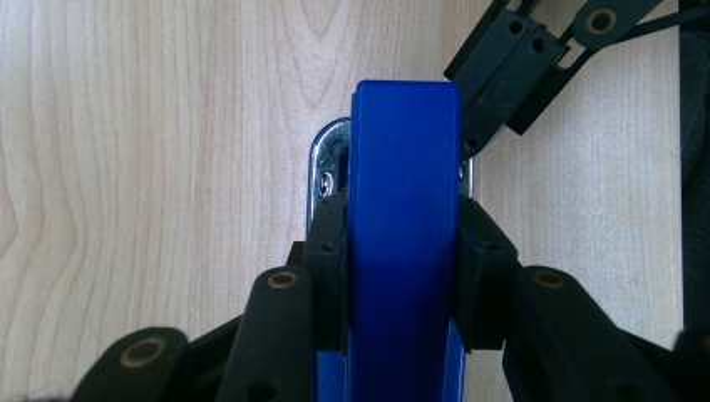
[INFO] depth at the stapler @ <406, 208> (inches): 2.8
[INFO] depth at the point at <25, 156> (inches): 5.7
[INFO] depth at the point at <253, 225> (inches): 5.4
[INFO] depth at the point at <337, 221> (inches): 3.0
